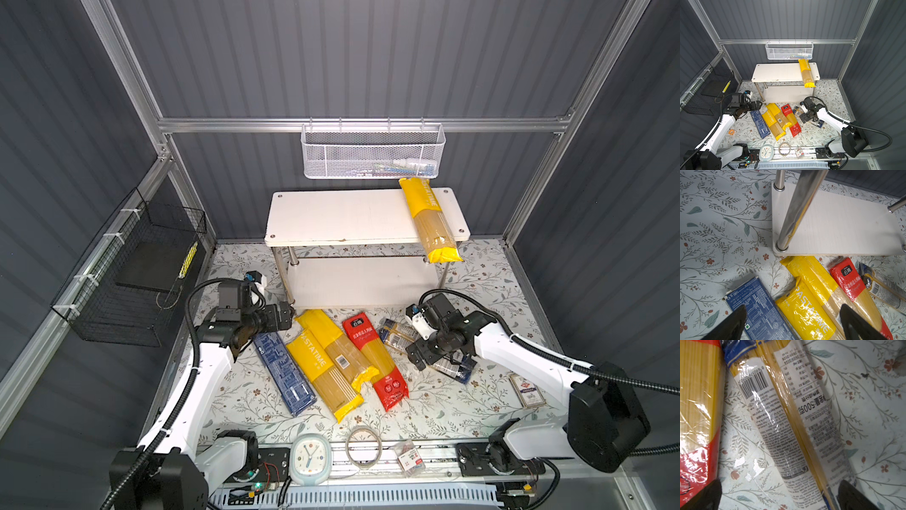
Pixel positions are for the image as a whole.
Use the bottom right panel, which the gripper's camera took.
[request] gripper-frame offset to the red bag near 683,388 in cm? Use signs: + is right and up and forward.
[reply] -9.6, 5.8, 6.1
